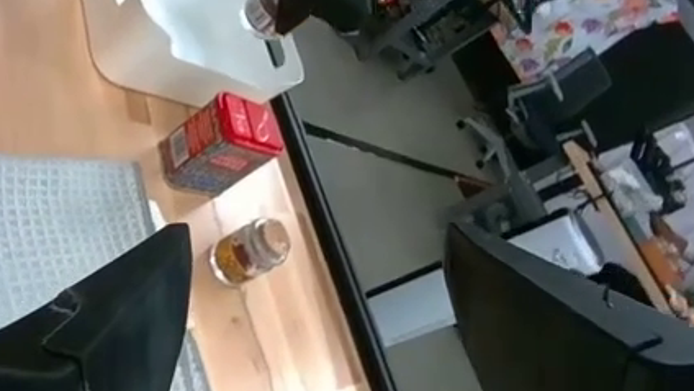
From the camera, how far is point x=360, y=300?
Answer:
54.7 cm.
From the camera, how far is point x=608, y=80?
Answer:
380.5 cm.
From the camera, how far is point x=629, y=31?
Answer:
391.7 cm.
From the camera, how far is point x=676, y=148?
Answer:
389.2 cm.
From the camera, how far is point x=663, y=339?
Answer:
7.0 cm.
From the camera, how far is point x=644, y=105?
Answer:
392.0 cm.
